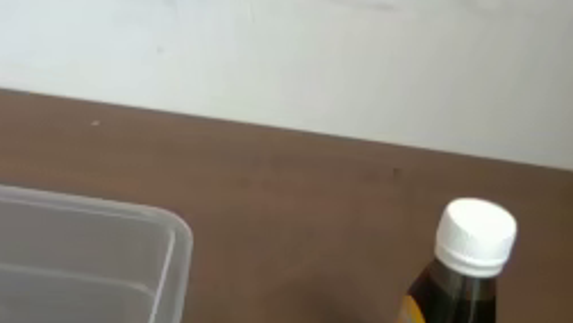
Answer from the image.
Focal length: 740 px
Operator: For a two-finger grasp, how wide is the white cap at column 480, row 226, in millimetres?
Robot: 29 millimetres or so.
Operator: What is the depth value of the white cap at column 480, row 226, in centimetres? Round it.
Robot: The white cap at column 480, row 226 sits about 29 centimetres away.
